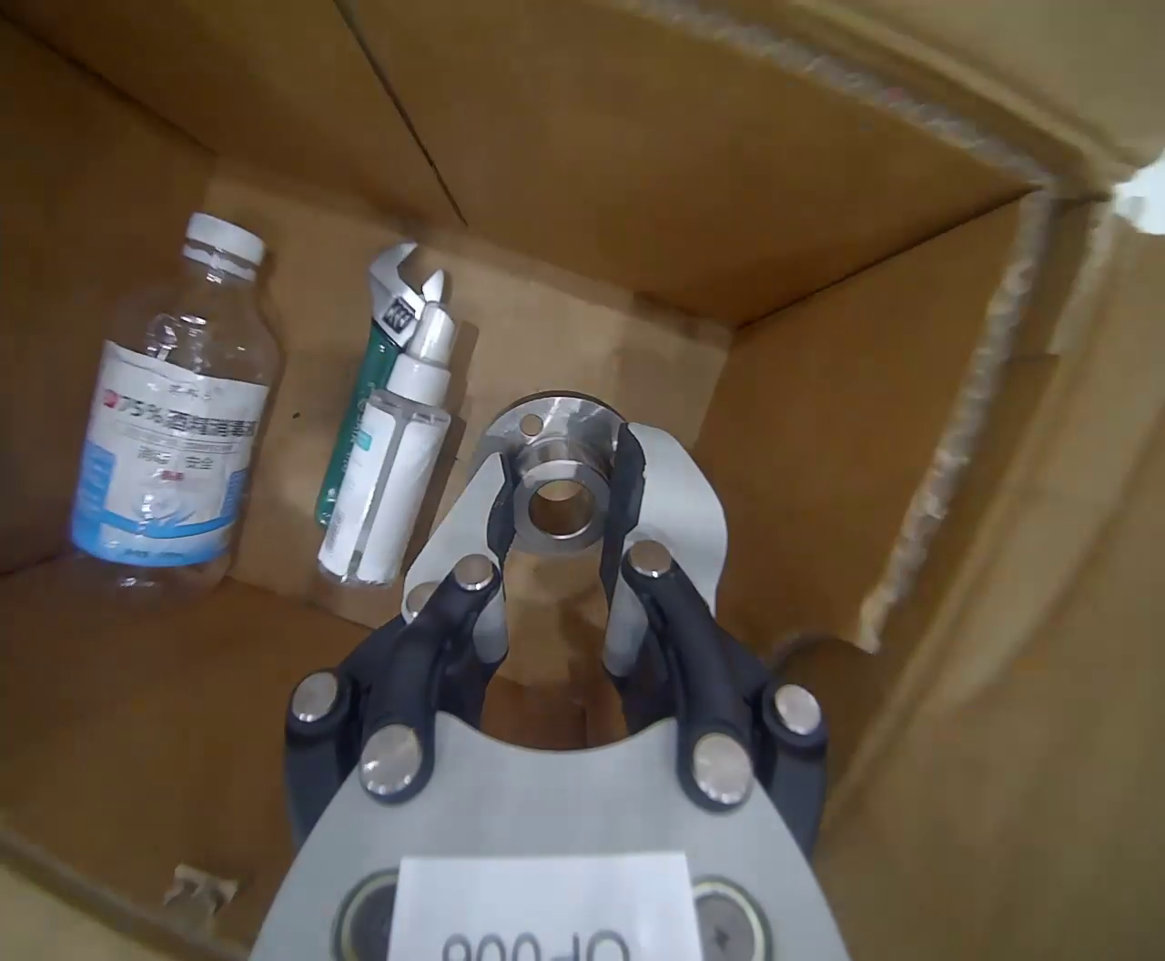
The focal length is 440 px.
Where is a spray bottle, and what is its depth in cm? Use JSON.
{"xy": [391, 456], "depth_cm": 19.5}
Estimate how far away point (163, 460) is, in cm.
17.7
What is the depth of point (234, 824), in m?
0.127
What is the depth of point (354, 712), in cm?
6.7
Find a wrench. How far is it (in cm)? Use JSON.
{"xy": [395, 274], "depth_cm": 21.0}
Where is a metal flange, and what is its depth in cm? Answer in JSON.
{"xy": [548, 423], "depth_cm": 13.5}
